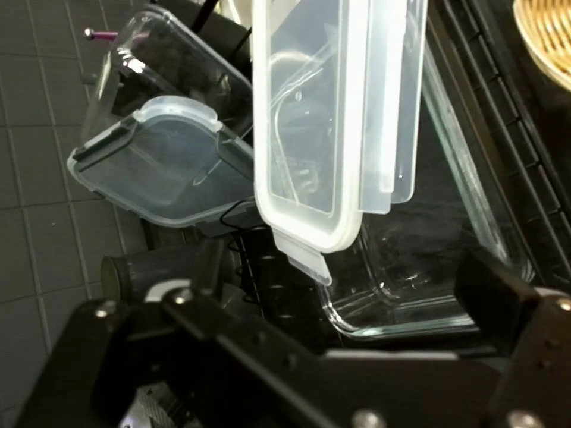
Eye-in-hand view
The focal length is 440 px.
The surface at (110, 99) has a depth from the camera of 0.39 m.
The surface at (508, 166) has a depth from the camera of 0.25 m.
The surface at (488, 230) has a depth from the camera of 0.21 m.
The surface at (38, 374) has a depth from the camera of 0.42 m.
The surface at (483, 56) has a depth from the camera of 0.25 m.
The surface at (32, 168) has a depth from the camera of 0.48 m.
